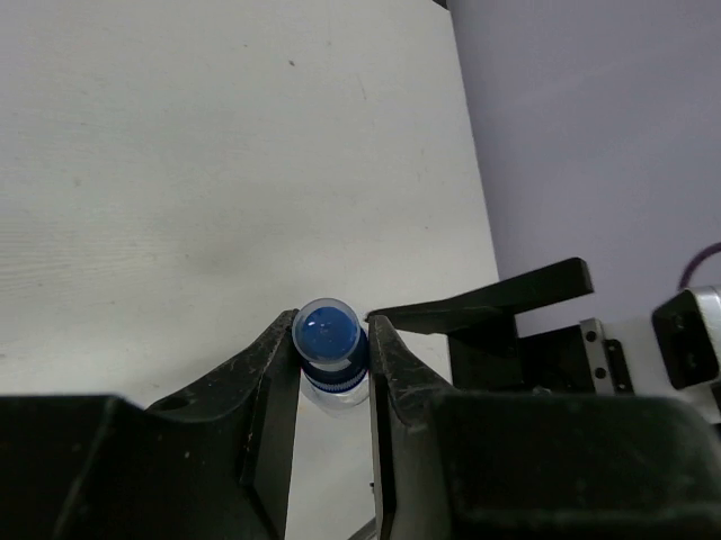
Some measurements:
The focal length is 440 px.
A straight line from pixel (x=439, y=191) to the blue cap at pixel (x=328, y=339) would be 54.7 cm long.
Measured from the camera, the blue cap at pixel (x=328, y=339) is 12.5 cm away.
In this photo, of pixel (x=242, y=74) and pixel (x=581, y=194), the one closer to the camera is pixel (x=242, y=74).
